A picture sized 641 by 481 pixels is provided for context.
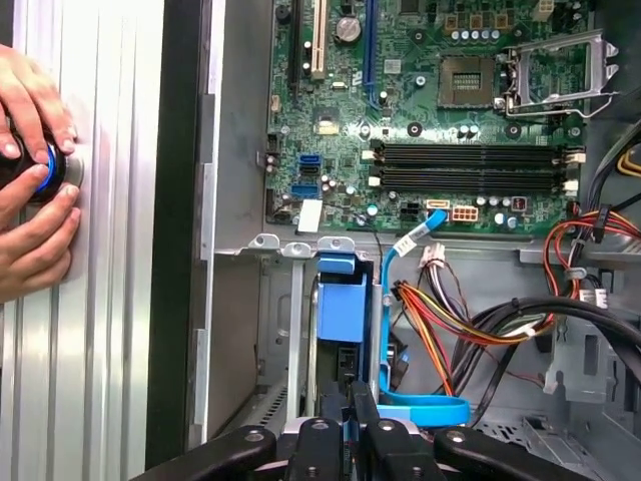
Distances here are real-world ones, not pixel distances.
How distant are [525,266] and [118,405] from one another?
0.385 metres

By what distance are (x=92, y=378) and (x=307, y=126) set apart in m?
0.312

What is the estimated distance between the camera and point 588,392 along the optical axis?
25.4 centimetres

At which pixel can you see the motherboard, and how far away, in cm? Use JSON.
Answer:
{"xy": [442, 109], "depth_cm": 30.9}

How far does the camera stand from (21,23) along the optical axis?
0.387m

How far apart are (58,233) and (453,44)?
377 millimetres

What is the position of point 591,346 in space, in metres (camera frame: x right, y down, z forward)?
(0.176, 0.065, 0.254)

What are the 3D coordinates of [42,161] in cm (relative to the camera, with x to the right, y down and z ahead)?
(-24.5, -7.4, 34.6)

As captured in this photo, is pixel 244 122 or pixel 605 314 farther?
pixel 244 122

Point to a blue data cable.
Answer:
(387, 326)

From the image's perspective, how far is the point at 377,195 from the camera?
0.315 m

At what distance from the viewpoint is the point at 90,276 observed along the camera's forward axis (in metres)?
0.378

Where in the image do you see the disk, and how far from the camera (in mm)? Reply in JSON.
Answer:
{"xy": [341, 306], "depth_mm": 182}

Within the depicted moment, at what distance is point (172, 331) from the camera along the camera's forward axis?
0.580ft

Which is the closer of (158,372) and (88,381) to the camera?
(158,372)

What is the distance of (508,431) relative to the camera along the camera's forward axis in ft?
0.978

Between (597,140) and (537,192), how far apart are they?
64 millimetres

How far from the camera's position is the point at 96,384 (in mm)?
378

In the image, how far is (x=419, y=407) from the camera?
16.5 centimetres

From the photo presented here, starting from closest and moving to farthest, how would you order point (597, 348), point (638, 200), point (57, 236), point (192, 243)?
point (192, 243) → point (597, 348) → point (638, 200) → point (57, 236)
